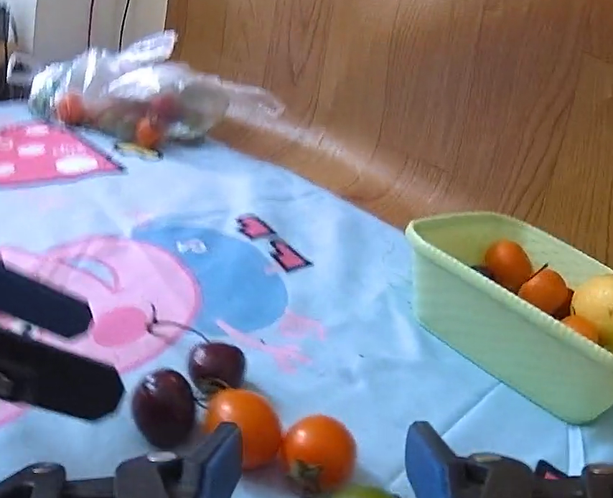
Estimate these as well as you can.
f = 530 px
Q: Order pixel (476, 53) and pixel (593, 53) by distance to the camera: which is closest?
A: pixel (593, 53)
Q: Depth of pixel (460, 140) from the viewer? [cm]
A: 45.9 cm
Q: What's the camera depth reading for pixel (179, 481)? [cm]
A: 9.1 cm
